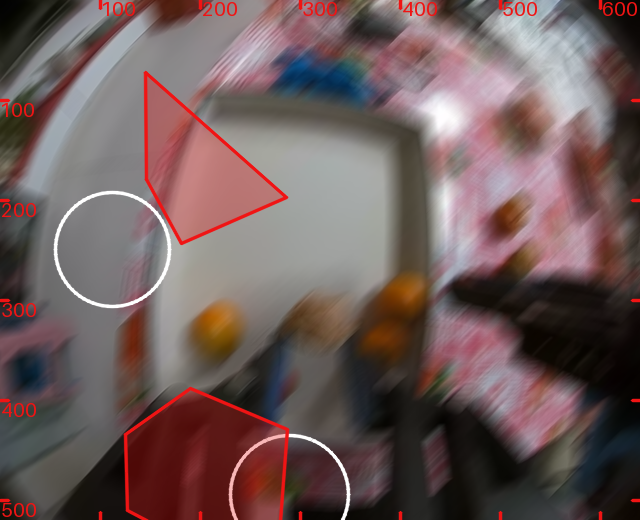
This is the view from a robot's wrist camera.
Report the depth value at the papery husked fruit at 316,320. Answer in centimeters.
10.6 cm

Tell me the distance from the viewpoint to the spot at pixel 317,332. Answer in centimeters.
10.5 cm

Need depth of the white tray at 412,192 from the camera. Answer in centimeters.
21.1 cm

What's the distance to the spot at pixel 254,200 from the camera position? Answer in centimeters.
19.8 cm

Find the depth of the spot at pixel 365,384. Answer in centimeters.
8.0 cm

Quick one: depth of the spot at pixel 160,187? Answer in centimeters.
17.1 cm

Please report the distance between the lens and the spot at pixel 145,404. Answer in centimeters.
16.2 cm

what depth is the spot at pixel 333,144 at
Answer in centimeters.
20.9 cm

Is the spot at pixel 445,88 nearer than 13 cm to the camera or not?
no

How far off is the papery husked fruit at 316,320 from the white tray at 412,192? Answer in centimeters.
17.0 cm

